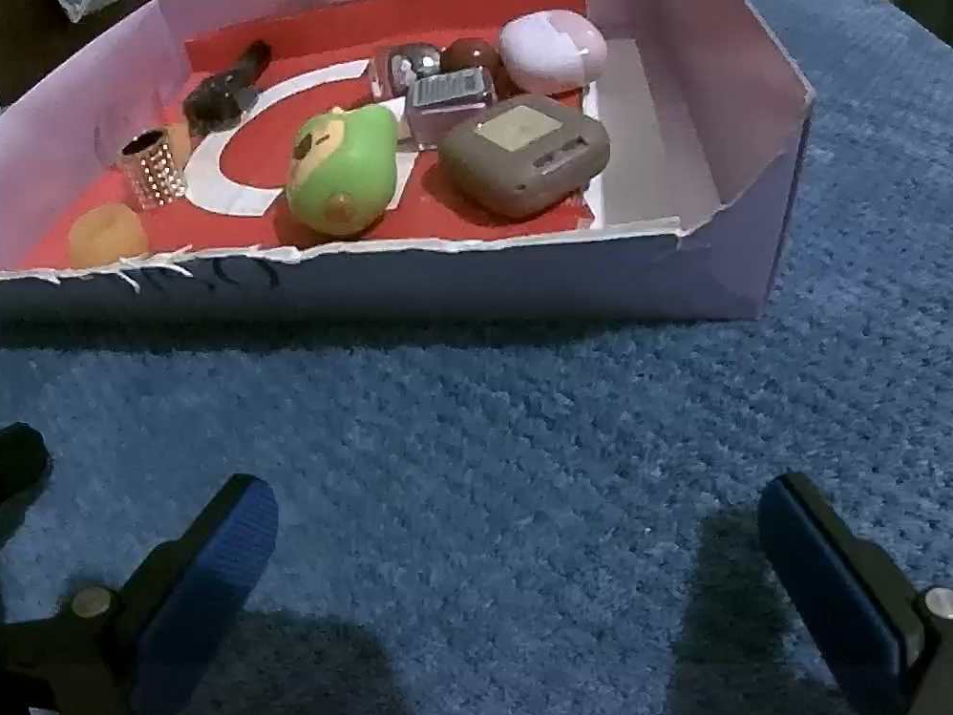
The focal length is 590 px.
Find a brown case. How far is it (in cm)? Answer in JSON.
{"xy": [524, 156], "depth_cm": 17.9}
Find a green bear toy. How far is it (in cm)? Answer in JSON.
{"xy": [340, 167], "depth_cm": 17.1}
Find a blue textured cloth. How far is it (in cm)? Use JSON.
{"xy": [943, 337], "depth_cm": 14.1}
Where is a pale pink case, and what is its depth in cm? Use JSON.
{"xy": [550, 52], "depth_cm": 22.9}
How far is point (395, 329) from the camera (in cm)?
16.4
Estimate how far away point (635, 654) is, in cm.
10.0
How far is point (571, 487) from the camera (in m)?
0.128
